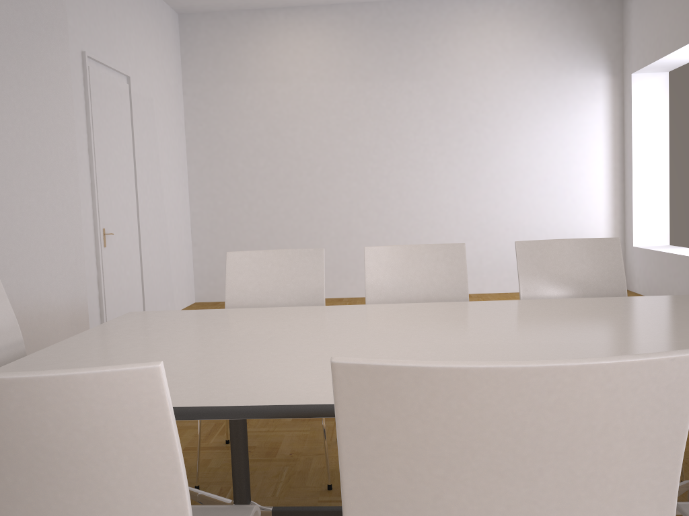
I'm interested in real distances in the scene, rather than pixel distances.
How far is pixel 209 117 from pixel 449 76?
291 centimetres

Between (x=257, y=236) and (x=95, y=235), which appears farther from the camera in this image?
(x=257, y=236)

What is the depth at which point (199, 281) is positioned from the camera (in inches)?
290

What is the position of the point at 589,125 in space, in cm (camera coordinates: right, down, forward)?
(285, -140, 694)

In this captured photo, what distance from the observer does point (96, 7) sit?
509cm

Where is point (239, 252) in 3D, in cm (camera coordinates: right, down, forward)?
(-51, 4, 287)

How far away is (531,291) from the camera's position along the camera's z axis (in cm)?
272

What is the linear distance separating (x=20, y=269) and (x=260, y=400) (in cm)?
297

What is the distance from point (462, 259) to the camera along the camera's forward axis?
2766 millimetres

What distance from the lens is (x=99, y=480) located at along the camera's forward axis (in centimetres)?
85

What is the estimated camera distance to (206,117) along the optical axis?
7.23 meters

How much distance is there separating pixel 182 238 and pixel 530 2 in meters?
4.89

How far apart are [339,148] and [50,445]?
649cm

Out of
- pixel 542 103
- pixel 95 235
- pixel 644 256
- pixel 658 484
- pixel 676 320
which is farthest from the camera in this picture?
pixel 542 103

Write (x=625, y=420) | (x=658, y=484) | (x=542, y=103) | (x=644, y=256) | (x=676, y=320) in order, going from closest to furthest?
(x=625, y=420)
(x=658, y=484)
(x=676, y=320)
(x=644, y=256)
(x=542, y=103)

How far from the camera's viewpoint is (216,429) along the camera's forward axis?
3.07 meters

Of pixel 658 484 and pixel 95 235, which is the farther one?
pixel 95 235

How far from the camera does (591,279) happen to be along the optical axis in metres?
2.72

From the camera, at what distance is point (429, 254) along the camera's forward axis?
2809mm

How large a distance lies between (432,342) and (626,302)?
0.96 m

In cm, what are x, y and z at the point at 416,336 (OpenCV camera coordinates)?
(22, 27, 180)

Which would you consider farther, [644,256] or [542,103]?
[542,103]

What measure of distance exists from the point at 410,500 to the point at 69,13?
4914 mm
